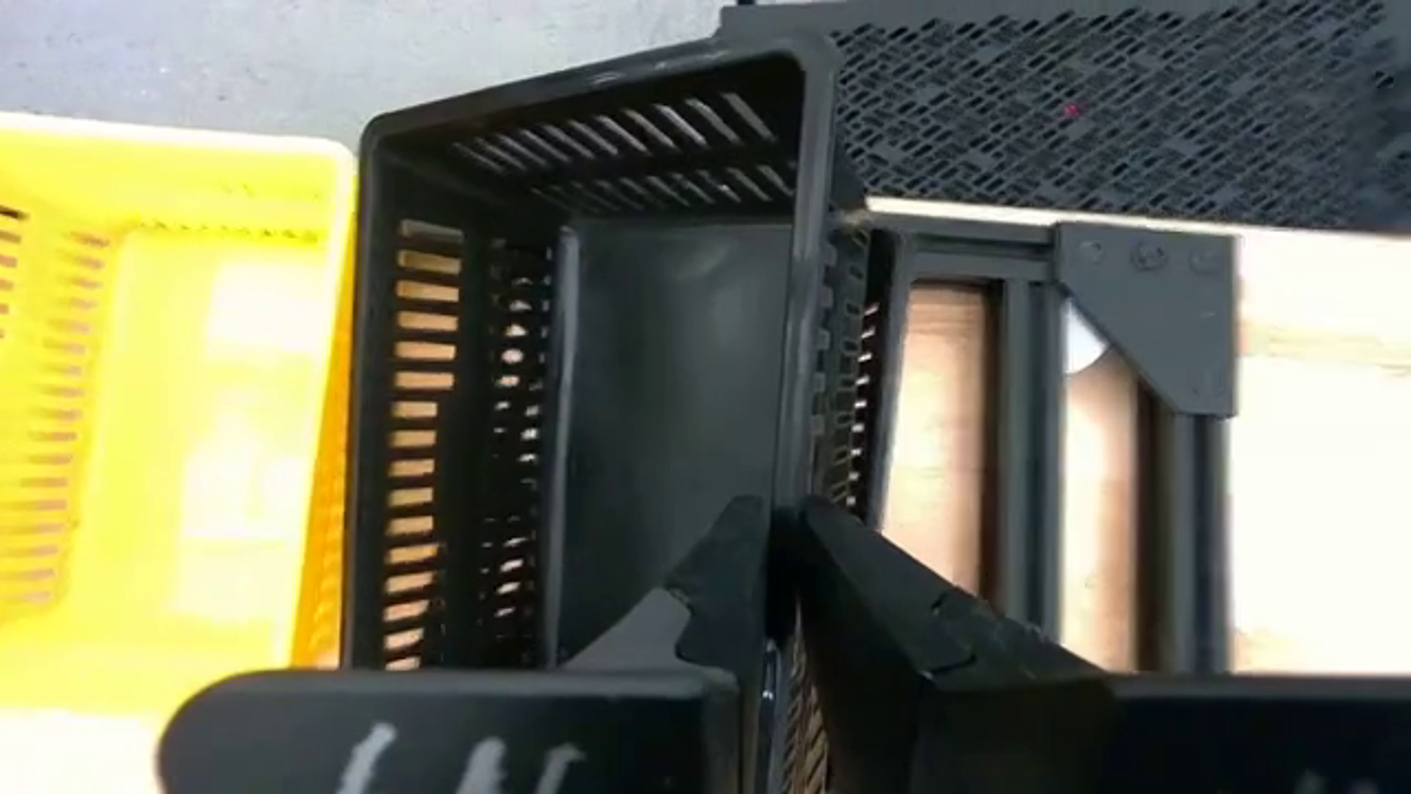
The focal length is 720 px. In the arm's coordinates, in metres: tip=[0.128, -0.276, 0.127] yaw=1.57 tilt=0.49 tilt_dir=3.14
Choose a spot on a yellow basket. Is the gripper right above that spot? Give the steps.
Yellow basket: pixel (179, 263)
Going straight down, the gripper lands at: (740, 514)
Error right in the picture ≈ -0.184 m
Error up in the picture ≈ 0.081 m
Picture right, in the arm's axes = (cos(yaw), sin(yaw)) = (cos(1.57), sin(1.57)) = (0.001, 1.000)
Picture up, in the arm's axes = (-sin(yaw), cos(yaw)) = (-1.000, 0.001)
Move = error right × picture right + error up × picture up = -0.184 × (0.001, 1.000) + 0.081 × (-1.000, 0.001) = (-0.081, -0.184) m
New position = tip + move = (0.128, -0.276) + (-0.081, -0.184) = (0.047, -0.460) m
Distance to move = √((-0.081)² + (-0.184)²) = 0.201 m
Lined up (within 0.02 m)? 0.201 ≥ 0.02, so no
